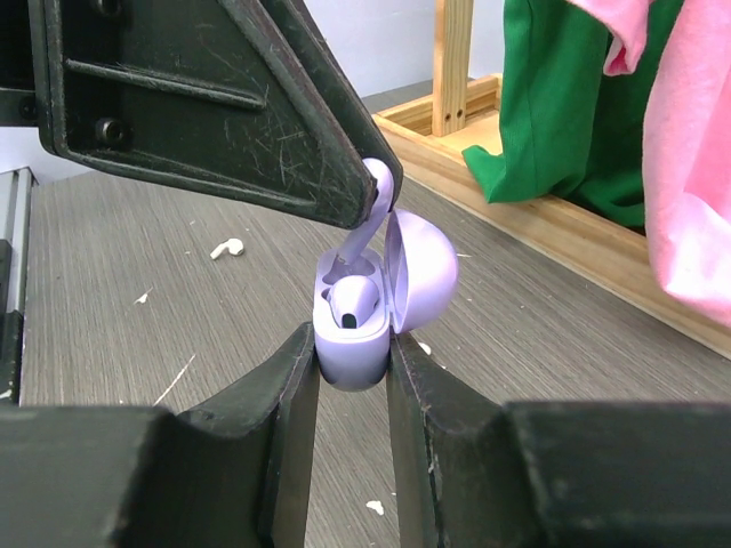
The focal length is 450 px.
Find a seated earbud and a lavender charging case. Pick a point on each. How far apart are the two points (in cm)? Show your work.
Seated earbud: at (354, 293), depth ≈ 11.6 cm
Lavender charging case: at (415, 276), depth ≈ 11.1 cm
Gap across the image ≈ 1.6 cm
Depth gap = 11.6 - 11.1 = 0.5 cm
Distance = sqrt(gap across the image^2 + depth gap^2) = sqrt(1.6^2 + 0.5^2) = 1.7 cm
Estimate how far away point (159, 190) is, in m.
0.557
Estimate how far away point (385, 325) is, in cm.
11.6
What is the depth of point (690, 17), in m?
0.210
